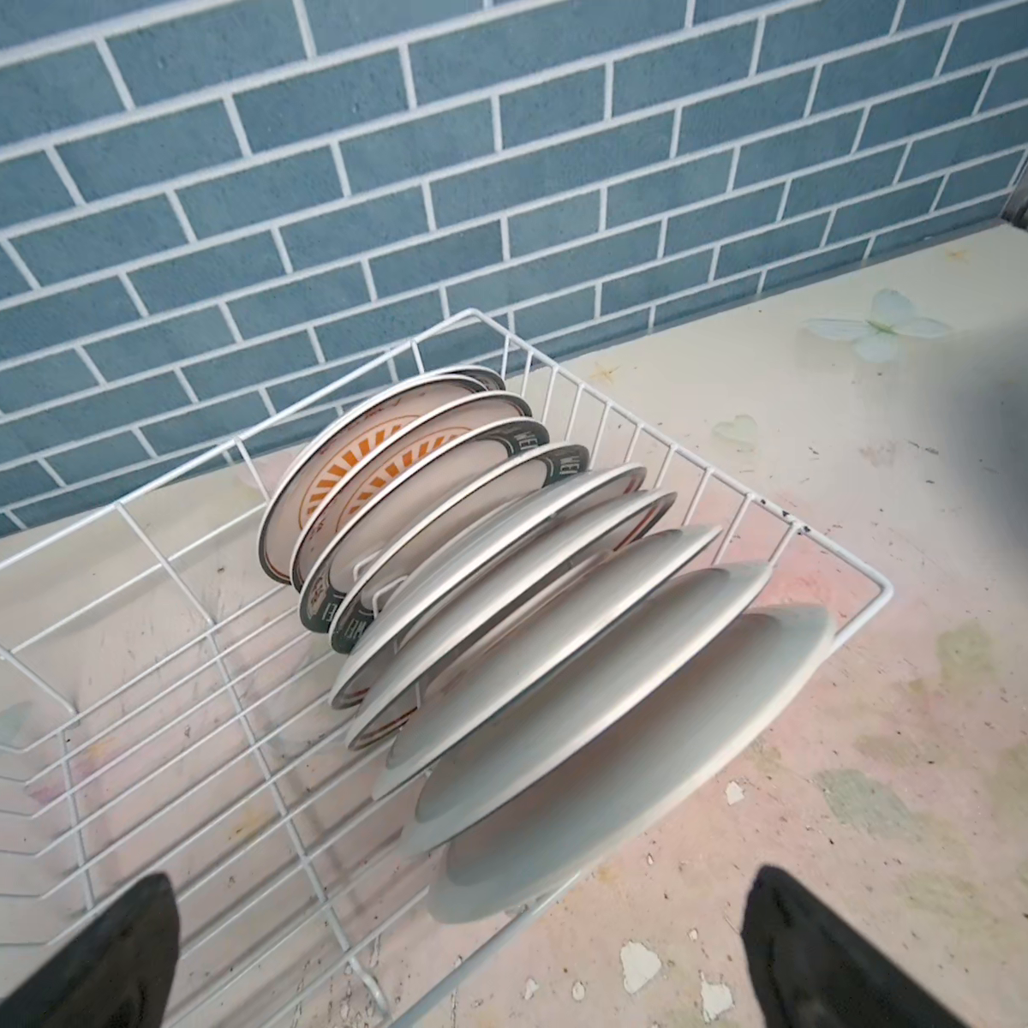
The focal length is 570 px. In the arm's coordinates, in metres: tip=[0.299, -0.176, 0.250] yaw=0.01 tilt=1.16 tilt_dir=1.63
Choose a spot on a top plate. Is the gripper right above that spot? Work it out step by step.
Top plate: pixel (367, 426)
Spot straight below the gripper: (509, 1013)
Gap right in the picture ≈ -0.053 m
Gap up in the picture ≈ 0.226 m
Picture right, in the arm's axes = (cos(yaw), sin(yaw)) = (cos(0.01), sin(0.01)) = (1.000, 0.010)
Picture up, in the arm's axes = (-sin(yaw), cos(yaw)) = (-0.010, 1.000)
Move = gap right × picture right + gap up × picture up = -0.053 × (1.000, 0.010) + 0.226 × (-0.010, 1.000) = (-0.055, 0.225) m
New position = tip + move = (0.299, -0.176) + (-0.055, 0.225) = (0.244, 0.049) m
Length of the move = √((-0.055)² + 0.225²) = 0.232 m
Lined up (within 0.02 m)? 0.232 ≥ 0.02, so no
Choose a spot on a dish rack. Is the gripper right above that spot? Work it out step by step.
Dish rack: pixel (104, 733)
Spot straight below the gripper: (509, 1013)
Gap right in the picture ≈ -0.273 m
Gap up in the picture ≈ 0.155 m
Picture right, in the arm's axes = (cos(yaw), sin(yaw)) = (cos(0.01), sin(0.01)) = (1.000, 0.010)
Picture up, in the arm's axes = (-sin(yaw), cos(yaw)) = (-0.010, 1.000)
Move = gap right × picture right + gap up × picture up = -0.273 × (1.000, 0.010) + 0.155 × (-0.010, 1.000) = (-0.275, 0.152) m
New position = tip + move = (0.299, -0.176) + (-0.275, 0.152) = (0.024, -0.024) m
Length of the move = √((-0.275)² + 0.152²) = 0.314 m
Lined up (within 0.02 m)? 0.314 ≥ 0.02, so no
